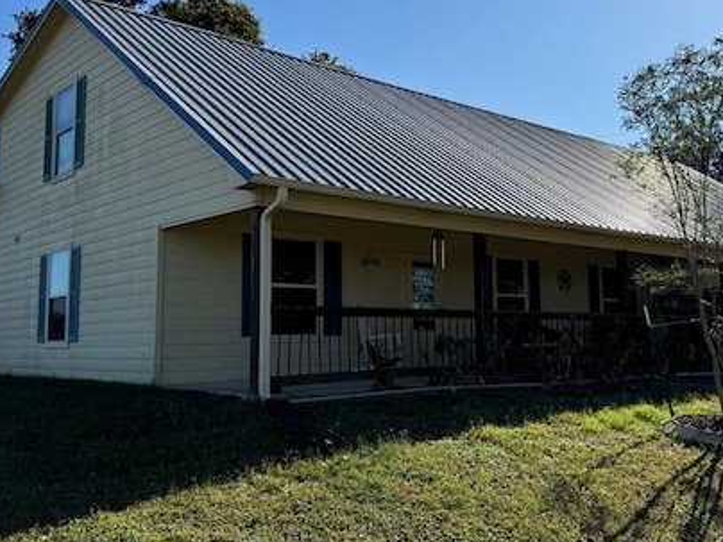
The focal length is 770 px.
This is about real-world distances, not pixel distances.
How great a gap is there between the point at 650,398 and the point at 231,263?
5.94m

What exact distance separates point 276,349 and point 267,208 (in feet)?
10.9

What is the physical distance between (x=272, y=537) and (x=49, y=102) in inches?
438

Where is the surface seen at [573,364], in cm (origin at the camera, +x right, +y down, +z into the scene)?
(300, 131, 1076)

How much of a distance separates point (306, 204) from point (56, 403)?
12.0 feet

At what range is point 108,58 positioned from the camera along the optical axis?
11865 millimetres

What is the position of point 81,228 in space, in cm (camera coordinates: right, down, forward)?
(-432, -67, 1224)

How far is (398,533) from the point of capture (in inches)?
191

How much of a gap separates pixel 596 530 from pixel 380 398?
4084 millimetres

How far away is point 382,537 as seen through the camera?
15.7 feet

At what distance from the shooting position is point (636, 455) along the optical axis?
686 cm

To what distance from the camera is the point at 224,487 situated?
5674 mm

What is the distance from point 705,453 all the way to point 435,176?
517cm

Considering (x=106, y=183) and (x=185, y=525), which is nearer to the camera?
(x=185, y=525)

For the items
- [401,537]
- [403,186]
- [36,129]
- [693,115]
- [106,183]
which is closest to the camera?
[401,537]

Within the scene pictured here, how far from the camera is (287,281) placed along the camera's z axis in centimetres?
1124

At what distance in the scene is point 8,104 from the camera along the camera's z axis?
1543 cm

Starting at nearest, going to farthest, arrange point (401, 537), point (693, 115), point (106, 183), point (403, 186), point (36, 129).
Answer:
1. point (401, 537)
2. point (693, 115)
3. point (403, 186)
4. point (106, 183)
5. point (36, 129)

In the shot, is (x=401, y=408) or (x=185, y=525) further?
(x=401, y=408)

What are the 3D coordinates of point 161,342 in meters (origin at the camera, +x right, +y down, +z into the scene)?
(-2.57, 0.92, 10.22)

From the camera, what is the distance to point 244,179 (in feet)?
26.3

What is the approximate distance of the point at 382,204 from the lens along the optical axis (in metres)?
9.07

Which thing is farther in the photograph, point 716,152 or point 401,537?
point 716,152
